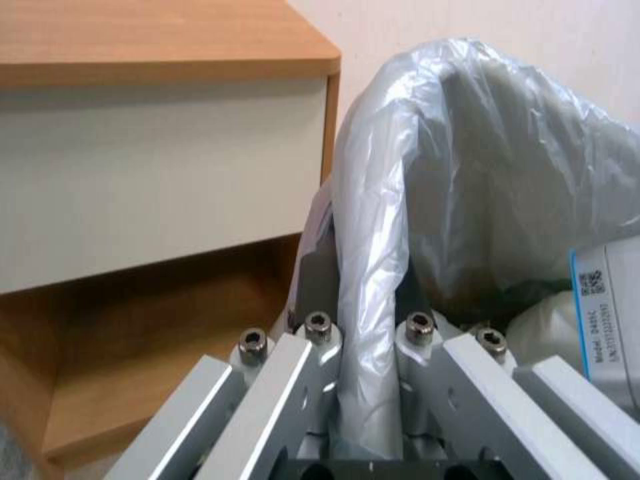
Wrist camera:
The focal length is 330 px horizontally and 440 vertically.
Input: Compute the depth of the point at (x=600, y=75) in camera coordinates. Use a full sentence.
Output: Relative to the camera, the point at (x=600, y=75) sits at a depth of 1.027 meters.
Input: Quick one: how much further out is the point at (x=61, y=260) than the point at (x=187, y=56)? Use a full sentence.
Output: The difference in camera distance, the point at (x=61, y=260) minus the point at (x=187, y=56), is 0.051 meters.
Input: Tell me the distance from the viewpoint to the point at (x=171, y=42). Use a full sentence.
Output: The photo places the point at (x=171, y=42) at a depth of 0.267 meters.
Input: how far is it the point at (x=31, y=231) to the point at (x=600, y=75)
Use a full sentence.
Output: The distance separating the point at (x=31, y=231) and the point at (x=600, y=75) is roughly 1.419 meters.
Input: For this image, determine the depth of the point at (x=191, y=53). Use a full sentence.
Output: In this image, the depth of the point at (x=191, y=53) is roughly 0.253 meters.
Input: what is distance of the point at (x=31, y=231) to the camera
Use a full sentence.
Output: The range from the camera to the point at (x=31, y=231) is 0.277 meters.
